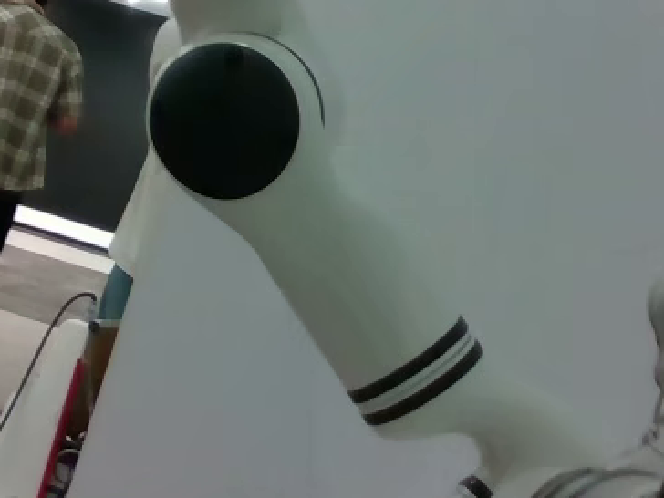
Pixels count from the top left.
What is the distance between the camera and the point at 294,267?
427 mm.
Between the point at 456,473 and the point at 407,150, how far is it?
209 mm.
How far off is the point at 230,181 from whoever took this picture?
406 mm.
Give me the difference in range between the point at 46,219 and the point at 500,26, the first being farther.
3181 mm.
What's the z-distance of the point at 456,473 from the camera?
708 mm.
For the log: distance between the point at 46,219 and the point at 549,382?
3387 mm.
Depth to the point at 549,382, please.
708 mm.
